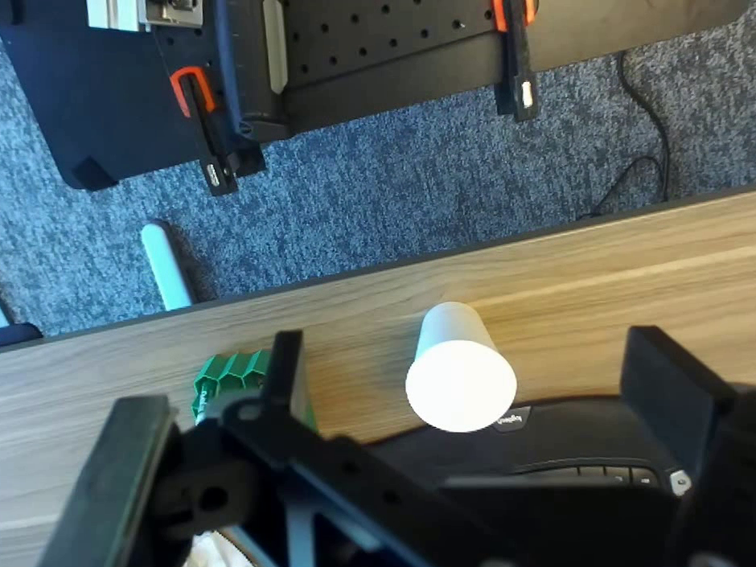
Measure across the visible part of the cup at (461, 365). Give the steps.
Real size ~ 8.7 cm
Edge pixels: (407, 400), (494, 345)
Apparent size = sqrt((494 - 407)**2 + (400 - 345)**2) = 103 px
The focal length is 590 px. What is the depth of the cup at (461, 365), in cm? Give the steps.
Depth = focal length * real size / apparent size = 590 * 8.7 / 103 = 49.8 cm
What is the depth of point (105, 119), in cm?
52.0
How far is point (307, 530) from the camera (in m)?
0.10
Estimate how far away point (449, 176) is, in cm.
129.8
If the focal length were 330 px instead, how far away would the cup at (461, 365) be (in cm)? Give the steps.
Depth = focal length * real size / apparent size = 330 * 8.7 / 103 = 27.9 cm
